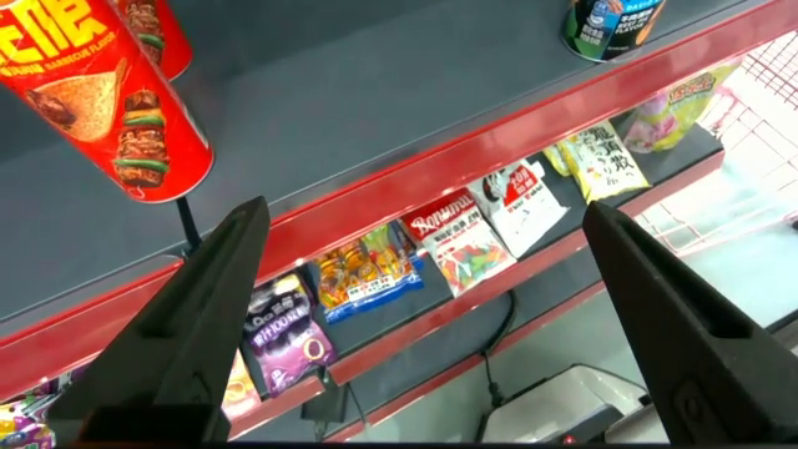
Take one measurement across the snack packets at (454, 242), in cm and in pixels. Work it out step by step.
Real span ≈ 11.2 cm
Edge pixels: (432, 258), (486, 221)
Span in the image = √((486 - 432)² + (258 - 221)²) = 65 px
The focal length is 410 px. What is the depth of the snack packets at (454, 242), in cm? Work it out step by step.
Distance = focal length · real span / span in the image = 410 · 11.2 / 65 = 70.6 cm
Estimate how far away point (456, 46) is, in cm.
34.7
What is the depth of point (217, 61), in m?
0.350
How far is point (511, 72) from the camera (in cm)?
32.8
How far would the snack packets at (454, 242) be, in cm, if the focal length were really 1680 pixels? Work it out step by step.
Distance = focal length · real span / span in the image = 1680 · 11.2 / 65 = 289.5 cm
